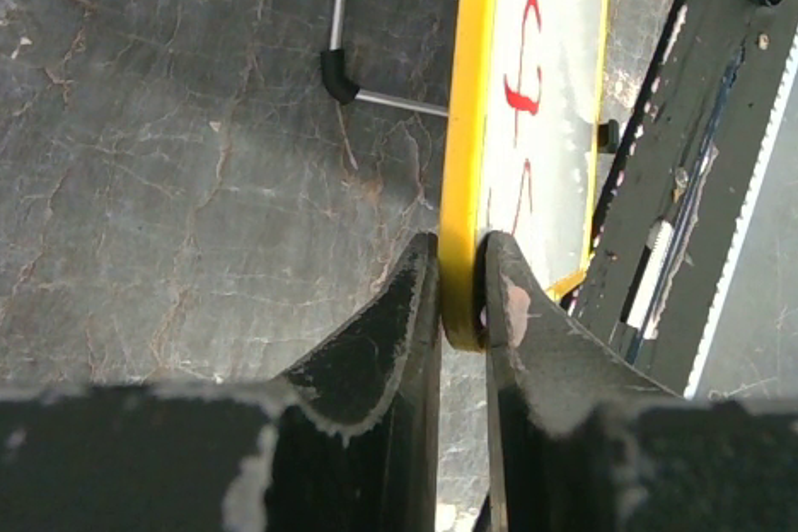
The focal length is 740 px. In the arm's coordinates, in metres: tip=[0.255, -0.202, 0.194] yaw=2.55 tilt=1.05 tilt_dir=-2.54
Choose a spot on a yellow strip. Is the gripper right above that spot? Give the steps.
Yellow strip: at (468, 113)
Spot straight below the gripper: (222, 222)
Gap right in the picture ≈ -0.011 m (measured parallel to the ground, though from here the point appears right of the landing spot)
Gap up in the picture ≈ 0.025 m
Picture right, in the arm's axes = (cos(yaw), sin(yaw)) = (cos(2.55), sin(2.55)) = (-0.830, 0.558)
Picture up, in the arm's axes = (-sin(yaw), cos(yaw)) = (-0.558, -0.830)
Move = gap right × picture right + gap up × picture up = -0.011 × (-0.830, 0.558) + 0.025 × (-0.558, -0.830) = (-0.005, -0.027) m
Target = tip + move = (0.255, -0.202) + (-0.005, -0.027) = (0.250, -0.229) m
Length of the move = √((-0.005)² + (-0.027)²) = 0.027 m
Lined up (within 0.02 m)? 0.027 ≥ 0.02, so no
